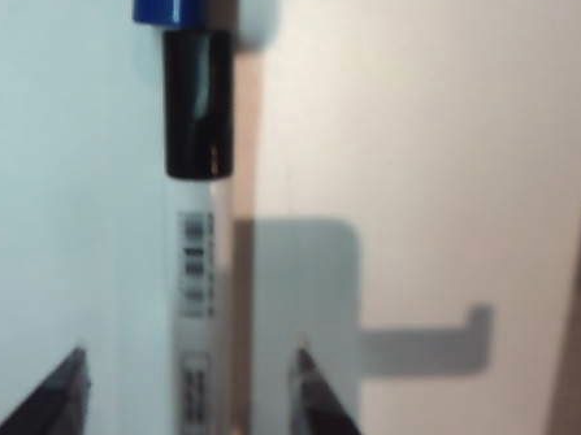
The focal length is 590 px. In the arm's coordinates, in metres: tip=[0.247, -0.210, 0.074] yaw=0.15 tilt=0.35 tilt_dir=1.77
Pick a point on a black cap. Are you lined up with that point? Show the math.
Black cap: at (198, 105)
Spot straight below the gripper: (207, 286)
Offset right in the image ≈ -0.003 m
Offset up in the image ≈ 0.040 m
Image right, in the arm's axes = (cos(yaw), sin(yaw)) = (cos(0.15), sin(0.15)) = (0.989, 0.149)
Image up, in the arm's axes = (-sin(yaw), cos(yaw)) = (-0.149, 0.989)
Move = offset right × image right + offset up × image up = -0.003 × (0.989, 0.149) + 0.040 × (-0.149, 0.989) = (-0.009, 0.039) m
Target = tip + move = (0.247, -0.210) + (-0.009, 0.039) = (0.238, -0.171) m
Distance to move = √((-0.009)² + 0.039²) = 0.040 m
Lined up (within 0.02 m)? 0.040 ≥ 0.02, so no
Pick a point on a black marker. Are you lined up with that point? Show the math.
Black marker: at (195, 316)
Spot straight below the gripper: (207, 286)
Offset right in the image ≈ -0.003 m
Offset up in the image ≈ -0.007 m
Image right, in the arm's axes = (cos(yaw), sin(yaw)) = (cos(0.15), sin(0.15)) = (0.989, 0.149)
Image up, in the arm's axes = (-sin(yaw), cos(yaw)) = (-0.149, 0.989)
Move = offset right × image right + offset up × image up = -0.003 × (0.989, 0.149) + (-0.007) × (-0.149, 0.989) = (-0.002, -0.007) m
Target = tip + move = (0.247, -0.210) + (-0.002, -0.007) = (0.245, -0.217) m
Distance to move = √((-0.002)² + (-0.007)²) = 0.007 m
Lined up (within 0.02 m)? 0.007 < 0.02, so yes
